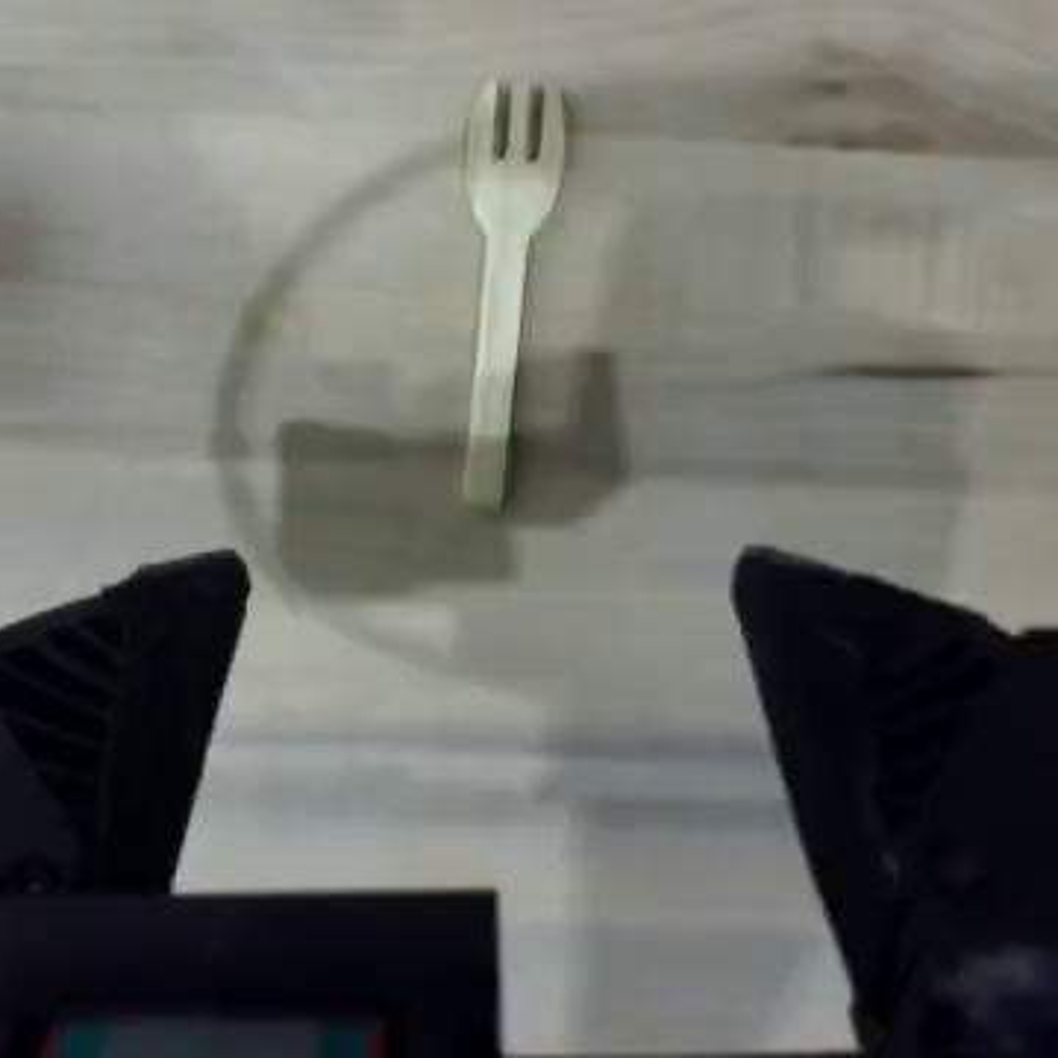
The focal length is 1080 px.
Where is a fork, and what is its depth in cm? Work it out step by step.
Location: (518, 121)
Endpoints: (485, 507), (520, 82)
Size in the image = √((520 − 485)² + (507 − 82)²) = 426 px
True size ≈ 11.3 cm
Depth = focal length × true size / size in the image = 1080 × 11.3 / 426 = 28.6 cm
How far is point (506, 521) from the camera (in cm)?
31.1
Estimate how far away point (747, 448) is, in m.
0.305
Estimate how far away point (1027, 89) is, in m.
0.283
